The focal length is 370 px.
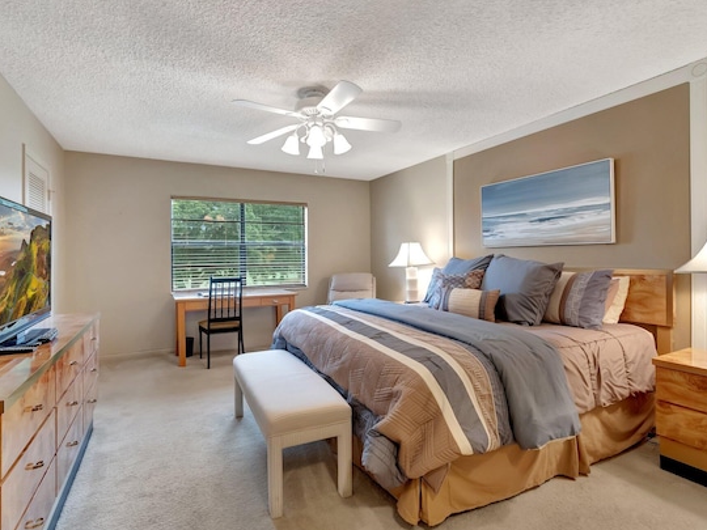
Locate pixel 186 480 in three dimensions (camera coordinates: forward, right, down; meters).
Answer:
(2.04, -0.91, 1.18)

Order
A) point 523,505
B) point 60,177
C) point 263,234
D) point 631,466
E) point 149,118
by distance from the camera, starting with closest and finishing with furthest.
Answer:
point 523,505
point 631,466
point 149,118
point 60,177
point 263,234

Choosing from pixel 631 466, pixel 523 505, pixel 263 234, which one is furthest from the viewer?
pixel 263 234

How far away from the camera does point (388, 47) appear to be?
2.14 meters

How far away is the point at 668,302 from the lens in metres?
2.47

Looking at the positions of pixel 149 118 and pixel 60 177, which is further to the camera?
pixel 60 177

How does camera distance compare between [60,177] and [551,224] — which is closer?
[551,224]

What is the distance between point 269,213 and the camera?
528 centimetres

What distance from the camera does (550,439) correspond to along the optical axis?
1.76 meters

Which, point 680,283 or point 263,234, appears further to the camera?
point 263,234

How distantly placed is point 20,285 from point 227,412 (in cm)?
167

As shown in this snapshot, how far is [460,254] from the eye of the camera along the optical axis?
422cm

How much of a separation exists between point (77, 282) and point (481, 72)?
4.57m

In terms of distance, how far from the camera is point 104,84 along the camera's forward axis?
8.36ft

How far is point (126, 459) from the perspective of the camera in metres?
2.24

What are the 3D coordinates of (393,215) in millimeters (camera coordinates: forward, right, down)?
(5372, 570, -712)

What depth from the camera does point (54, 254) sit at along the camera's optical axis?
3.59 metres

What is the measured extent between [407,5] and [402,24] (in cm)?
14

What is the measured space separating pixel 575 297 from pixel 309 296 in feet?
12.1

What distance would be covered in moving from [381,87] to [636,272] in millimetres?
2204

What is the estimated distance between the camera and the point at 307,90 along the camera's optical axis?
2.63 meters

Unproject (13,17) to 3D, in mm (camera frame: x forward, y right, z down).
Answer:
(1842, -1698, -1236)

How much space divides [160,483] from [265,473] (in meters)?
0.55
